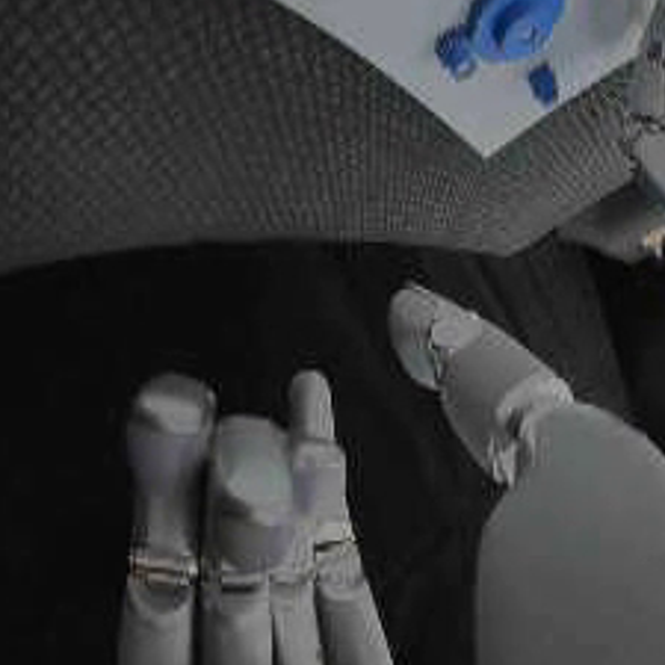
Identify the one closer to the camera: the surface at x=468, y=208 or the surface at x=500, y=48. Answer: surface at x=500, y=48
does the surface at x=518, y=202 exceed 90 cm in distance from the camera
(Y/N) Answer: N.
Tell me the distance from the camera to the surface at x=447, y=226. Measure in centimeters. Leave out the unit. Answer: 50.4
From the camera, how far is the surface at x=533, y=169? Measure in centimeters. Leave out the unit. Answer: 44.2
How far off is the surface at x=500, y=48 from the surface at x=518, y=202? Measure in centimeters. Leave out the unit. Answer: 35.4
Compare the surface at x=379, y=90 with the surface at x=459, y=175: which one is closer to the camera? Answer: surface at x=379, y=90
